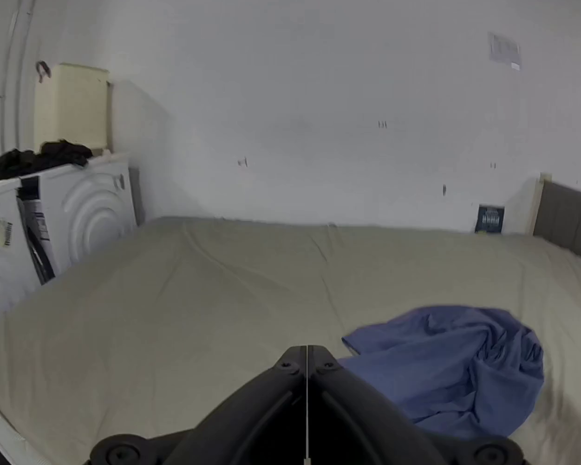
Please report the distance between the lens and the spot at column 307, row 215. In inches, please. ~49.4 in.
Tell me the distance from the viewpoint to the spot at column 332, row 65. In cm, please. ~101.0 cm.
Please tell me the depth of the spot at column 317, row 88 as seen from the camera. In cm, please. ~105.6 cm.
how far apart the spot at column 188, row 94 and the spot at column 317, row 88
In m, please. ~0.633 m.
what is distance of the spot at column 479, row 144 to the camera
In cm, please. ~101.3 cm.
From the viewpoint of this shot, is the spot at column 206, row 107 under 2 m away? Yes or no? Yes.
